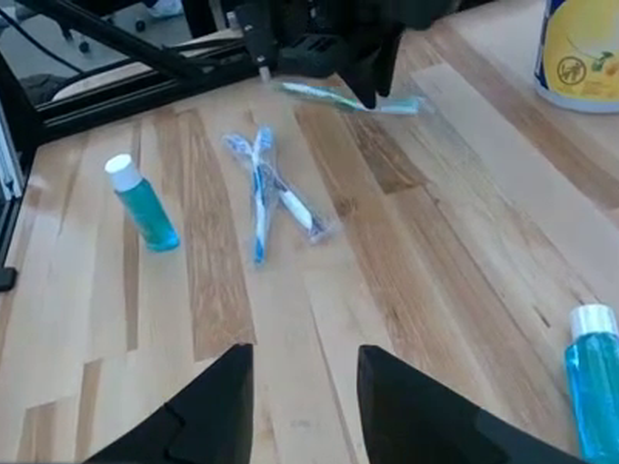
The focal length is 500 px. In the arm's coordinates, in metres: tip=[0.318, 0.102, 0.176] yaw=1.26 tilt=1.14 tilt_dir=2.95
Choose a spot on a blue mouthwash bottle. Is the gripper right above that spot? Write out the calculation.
Blue mouthwash bottle: pixel (613, 407)
Going straight down, the gripper lands: below the image
Error right in the image ≈ 0.128 m
Error up in the image ≈ 0.065 m
Image right, in the arm's axes = (cos(yaw), sin(yaw)) = (cos(1.26), sin(1.26)) = (0.306, 0.952)
Image up, in the arm's axes = (-sin(yaw), cos(yaw)) = (-0.952, 0.306)
Move = error right × image right + error up × image up = 0.128 × (0.306, 0.952) + 0.065 × (-0.952, 0.306) = (-0.023, 0.142) m
New position = tip + move = (0.318, 0.102) + (-0.023, 0.142) = (0.295, 0.244) m
Length of the move = √((-0.023)² + 0.142²) = 0.144 m
Lined up (within 0.02 m)? 0.144 ≥ 0.02, so no
